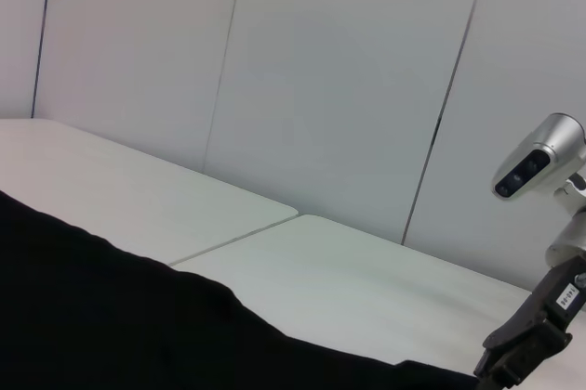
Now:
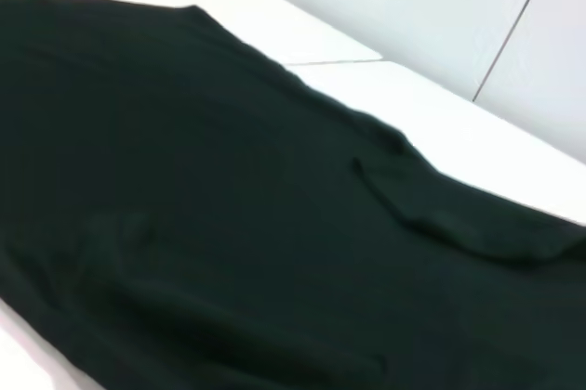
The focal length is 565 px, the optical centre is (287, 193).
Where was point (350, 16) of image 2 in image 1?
[253, 170]
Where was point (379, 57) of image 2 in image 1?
[295, 212]
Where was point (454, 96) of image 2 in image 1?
[383, 241]
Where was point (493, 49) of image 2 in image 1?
[412, 186]
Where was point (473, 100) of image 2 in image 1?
[404, 241]
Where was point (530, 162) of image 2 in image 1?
[492, 312]
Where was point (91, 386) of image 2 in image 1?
out of view
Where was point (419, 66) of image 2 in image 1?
[338, 212]
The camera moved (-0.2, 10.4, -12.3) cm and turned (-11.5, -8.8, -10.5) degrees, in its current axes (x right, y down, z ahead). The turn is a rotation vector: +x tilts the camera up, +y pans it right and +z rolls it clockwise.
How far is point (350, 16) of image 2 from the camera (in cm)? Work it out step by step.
In image 1: (253, 170)
Lens distortion: small
Without the rotation = (253, 170) rotated by (11.5, 8.8, 10.5) degrees = (356, 56)
Shift in y = 56 - 16 = 40 px
Pixels from centre = 56 - 193 = -137 px
Depth = (focal length × move down - pixels from centre × move ahead) / shift = (565 × 10.4 - (-137) × (-12.3)) / 40 = (5876 - 1685.1) / 40 = 4190.9 / 40 = 104.8 cm
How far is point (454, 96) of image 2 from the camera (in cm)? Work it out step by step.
In image 1: (383, 241)
Lens distortion: small
Without the rotation = (383, 241) rotated by (11.5, 8.8, 10.5) degrees = (475, 153)
Shift in y = 153 - 96 = 57 px
Pixels from centre = 153 - 193 = -40 px
Depth = (focal length × move down - pixels from centre × move ahead) / shift = (565 × 10.4 - (-40) × (-12.3)) / 57 = (5876 - 492) / 57 = 5384 / 57 = 94.5 cm
